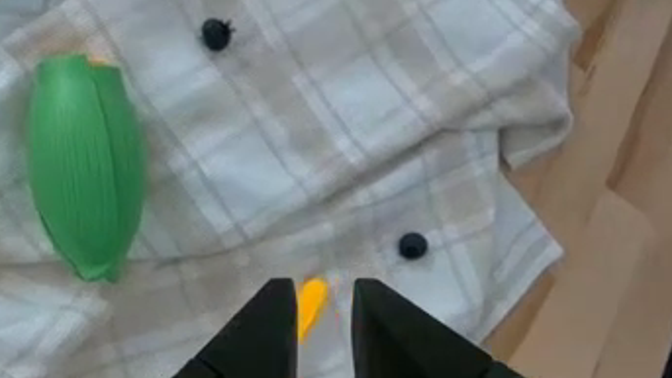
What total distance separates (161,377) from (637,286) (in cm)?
30.5

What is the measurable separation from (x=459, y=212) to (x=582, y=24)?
16.1 centimetres

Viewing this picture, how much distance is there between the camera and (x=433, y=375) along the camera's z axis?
72 millimetres

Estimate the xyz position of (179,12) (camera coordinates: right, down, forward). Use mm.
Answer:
(-73, -82, 290)

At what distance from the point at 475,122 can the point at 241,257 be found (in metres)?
0.150

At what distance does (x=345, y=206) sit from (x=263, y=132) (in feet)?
0.198

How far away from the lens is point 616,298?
1.359ft

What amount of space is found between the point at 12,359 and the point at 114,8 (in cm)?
15.3

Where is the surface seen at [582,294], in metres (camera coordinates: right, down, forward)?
(0.151, 0.065, 0.404)

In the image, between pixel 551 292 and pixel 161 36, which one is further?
pixel 551 292

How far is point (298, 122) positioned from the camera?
0.318 m

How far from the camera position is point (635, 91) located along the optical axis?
1.432ft

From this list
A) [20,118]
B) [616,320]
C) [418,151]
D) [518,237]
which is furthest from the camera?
[616,320]

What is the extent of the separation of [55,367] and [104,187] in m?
0.075

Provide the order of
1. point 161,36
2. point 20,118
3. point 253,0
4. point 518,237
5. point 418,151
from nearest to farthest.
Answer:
1. point 20,118
2. point 161,36
3. point 253,0
4. point 418,151
5. point 518,237

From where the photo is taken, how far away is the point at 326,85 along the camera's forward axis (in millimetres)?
327

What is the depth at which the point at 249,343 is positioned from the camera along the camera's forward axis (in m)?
0.077

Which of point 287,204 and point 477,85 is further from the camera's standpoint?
point 477,85

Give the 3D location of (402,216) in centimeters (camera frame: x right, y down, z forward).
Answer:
(3.5, 1.5, 35.1)

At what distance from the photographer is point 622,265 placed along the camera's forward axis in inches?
16.47

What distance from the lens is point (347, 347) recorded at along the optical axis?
32.6 cm

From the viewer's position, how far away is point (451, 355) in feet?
0.254

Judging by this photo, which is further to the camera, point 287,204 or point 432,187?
point 432,187
